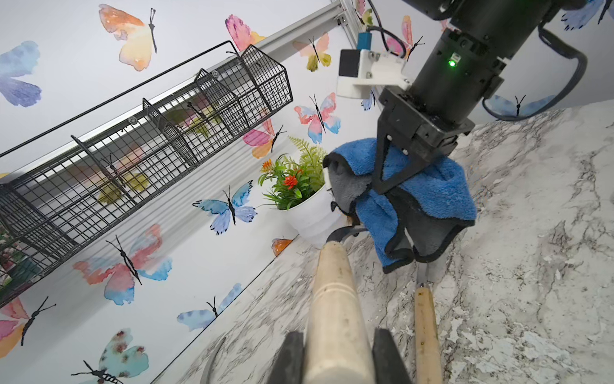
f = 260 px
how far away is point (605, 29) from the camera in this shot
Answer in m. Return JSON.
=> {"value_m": 0.406}
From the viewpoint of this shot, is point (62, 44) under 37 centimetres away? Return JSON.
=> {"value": false}
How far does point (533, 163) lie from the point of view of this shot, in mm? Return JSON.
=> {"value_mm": 396}
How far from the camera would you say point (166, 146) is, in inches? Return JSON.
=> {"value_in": 21.5}
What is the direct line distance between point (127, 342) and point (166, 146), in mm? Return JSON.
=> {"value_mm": 365}
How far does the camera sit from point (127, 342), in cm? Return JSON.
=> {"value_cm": 54.9}
